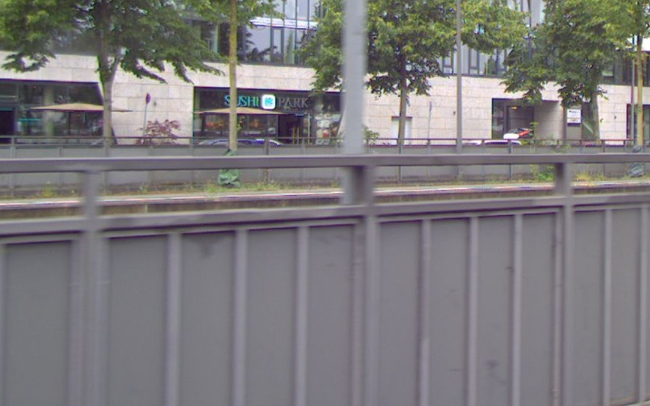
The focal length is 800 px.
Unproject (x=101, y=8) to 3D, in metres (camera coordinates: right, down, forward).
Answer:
(-6.67, -5.70, 24.68)

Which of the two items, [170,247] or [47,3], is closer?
[170,247]

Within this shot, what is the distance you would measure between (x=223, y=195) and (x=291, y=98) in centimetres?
3008

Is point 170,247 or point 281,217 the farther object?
point 281,217

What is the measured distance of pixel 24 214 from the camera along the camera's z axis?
35.2ft

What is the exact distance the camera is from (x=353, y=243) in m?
9.30

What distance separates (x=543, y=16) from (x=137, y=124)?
1947 centimetres

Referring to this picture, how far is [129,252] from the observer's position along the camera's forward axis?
8833 mm

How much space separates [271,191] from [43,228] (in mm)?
3203

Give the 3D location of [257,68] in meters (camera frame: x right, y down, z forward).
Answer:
(-3.34, -6.56, 40.46)

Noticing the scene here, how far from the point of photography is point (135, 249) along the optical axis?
28.9ft

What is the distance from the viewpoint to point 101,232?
10.6 m

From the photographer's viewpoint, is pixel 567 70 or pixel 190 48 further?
pixel 567 70

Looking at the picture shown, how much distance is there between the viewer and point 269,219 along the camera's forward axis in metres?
11.7

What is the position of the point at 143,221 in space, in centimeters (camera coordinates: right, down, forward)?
(-242, 21, 1132)

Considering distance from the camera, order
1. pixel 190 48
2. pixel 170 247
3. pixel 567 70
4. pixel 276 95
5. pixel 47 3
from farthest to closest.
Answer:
pixel 276 95 > pixel 567 70 > pixel 190 48 > pixel 47 3 > pixel 170 247

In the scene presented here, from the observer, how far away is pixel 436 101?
44.9 metres

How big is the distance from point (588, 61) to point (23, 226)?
27403 millimetres

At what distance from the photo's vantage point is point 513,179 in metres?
15.6

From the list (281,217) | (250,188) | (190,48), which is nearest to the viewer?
(281,217)

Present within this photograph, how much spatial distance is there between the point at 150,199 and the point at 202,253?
3041 millimetres

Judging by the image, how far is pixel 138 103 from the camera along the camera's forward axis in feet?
126

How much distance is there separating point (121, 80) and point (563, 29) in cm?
2040
